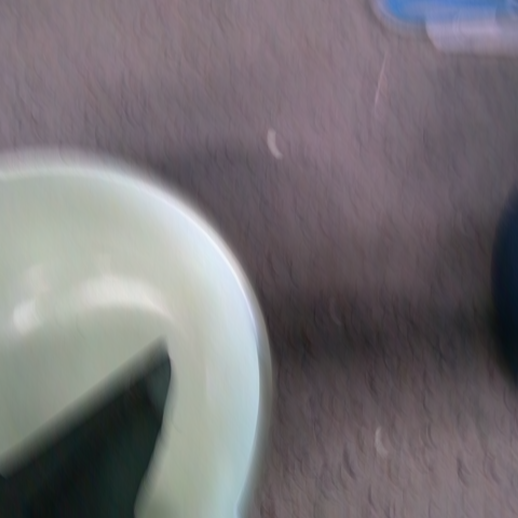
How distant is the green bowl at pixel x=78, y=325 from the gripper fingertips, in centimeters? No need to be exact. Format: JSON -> {"estimate_cm": 11}
